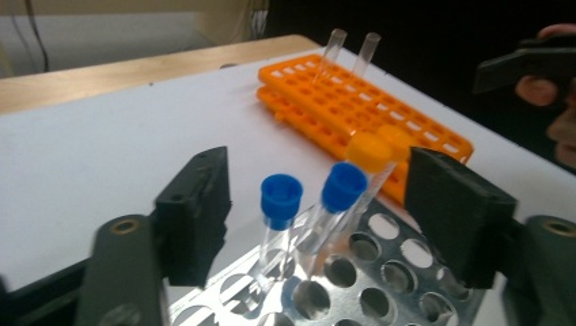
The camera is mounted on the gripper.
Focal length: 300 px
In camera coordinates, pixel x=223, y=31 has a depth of 1927 mm.
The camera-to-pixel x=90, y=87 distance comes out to 365 mm.
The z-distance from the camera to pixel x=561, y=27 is 245 mm.
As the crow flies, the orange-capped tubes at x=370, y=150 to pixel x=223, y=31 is 2034 mm.
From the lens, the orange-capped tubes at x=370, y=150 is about 139 mm away.
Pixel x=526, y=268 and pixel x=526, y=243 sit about 5 mm from each other.
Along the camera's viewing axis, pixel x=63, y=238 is 205 mm out.
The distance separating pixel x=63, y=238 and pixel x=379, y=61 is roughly 1216 mm.
